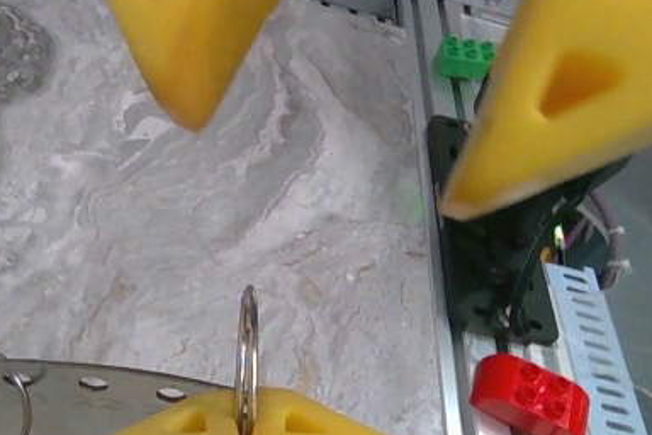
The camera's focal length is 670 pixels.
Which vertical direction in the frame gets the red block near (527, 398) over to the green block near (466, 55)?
Up
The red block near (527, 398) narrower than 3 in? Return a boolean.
True
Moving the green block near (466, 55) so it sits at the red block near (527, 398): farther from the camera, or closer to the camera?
Closer
